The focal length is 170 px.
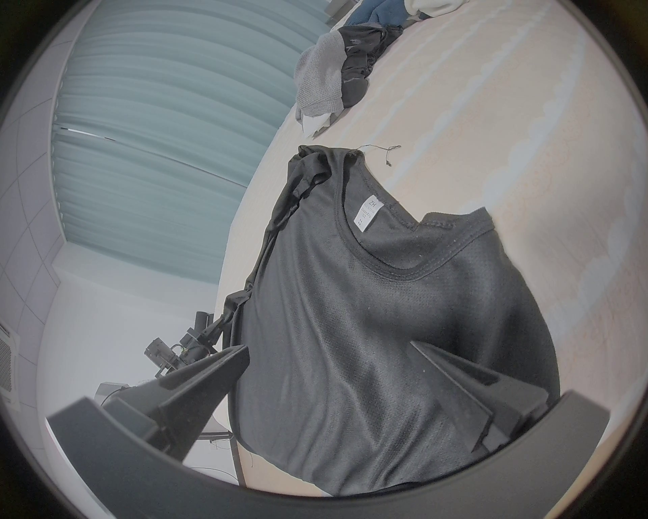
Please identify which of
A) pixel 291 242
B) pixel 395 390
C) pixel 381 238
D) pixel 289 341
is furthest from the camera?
pixel 291 242

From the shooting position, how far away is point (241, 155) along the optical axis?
1.248 m

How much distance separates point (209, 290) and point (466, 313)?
9.297 feet

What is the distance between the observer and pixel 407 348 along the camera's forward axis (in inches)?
3.61

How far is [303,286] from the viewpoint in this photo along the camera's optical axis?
0.200 metres

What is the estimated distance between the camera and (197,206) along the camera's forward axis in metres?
1.456

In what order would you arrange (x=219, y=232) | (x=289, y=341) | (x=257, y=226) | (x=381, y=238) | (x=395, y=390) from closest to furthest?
(x=395, y=390) → (x=381, y=238) → (x=289, y=341) → (x=257, y=226) → (x=219, y=232)

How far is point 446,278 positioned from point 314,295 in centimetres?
12.5

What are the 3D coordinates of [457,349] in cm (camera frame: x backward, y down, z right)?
(-7.0, 4.7, 6.9)

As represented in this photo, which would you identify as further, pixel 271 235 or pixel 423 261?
pixel 271 235

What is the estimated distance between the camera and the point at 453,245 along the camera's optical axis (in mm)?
86

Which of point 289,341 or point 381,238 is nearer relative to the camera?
point 381,238

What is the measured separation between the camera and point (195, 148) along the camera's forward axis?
3.542 ft

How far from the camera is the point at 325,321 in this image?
0.510ft

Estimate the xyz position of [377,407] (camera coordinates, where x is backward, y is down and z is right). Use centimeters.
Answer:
(-9.1, 9.7, 3.5)

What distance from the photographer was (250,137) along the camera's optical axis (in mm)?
1158

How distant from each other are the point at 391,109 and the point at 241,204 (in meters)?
1.254

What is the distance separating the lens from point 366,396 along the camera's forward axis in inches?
3.95

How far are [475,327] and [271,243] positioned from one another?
1.057 feet

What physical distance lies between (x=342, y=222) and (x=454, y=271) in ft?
0.371

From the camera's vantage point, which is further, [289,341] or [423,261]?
[289,341]

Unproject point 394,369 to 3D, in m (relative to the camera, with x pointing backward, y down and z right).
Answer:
(-0.094, 0.069, 0.044)

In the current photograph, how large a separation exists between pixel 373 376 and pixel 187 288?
2761 millimetres
